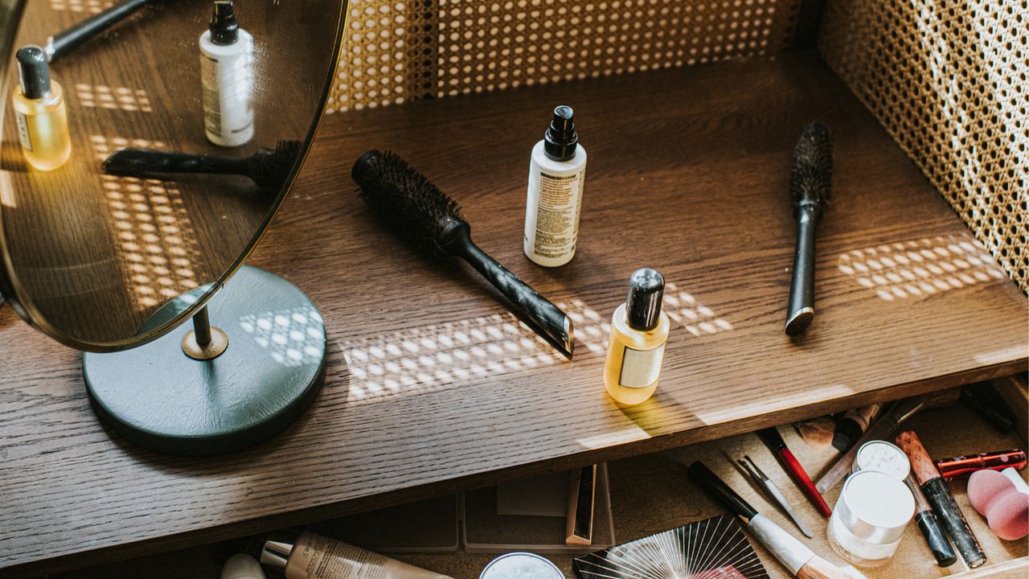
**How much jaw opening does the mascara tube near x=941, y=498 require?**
Roughly 0.7 in

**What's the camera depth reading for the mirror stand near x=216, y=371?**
Roughly 39.7 in

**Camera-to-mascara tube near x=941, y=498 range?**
Roughly 43.5 in

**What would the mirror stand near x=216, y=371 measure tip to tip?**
Roughly 6.5 in

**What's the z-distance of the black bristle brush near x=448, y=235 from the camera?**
Roughly 43.4 in

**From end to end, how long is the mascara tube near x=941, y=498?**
Roughly 4.6 in

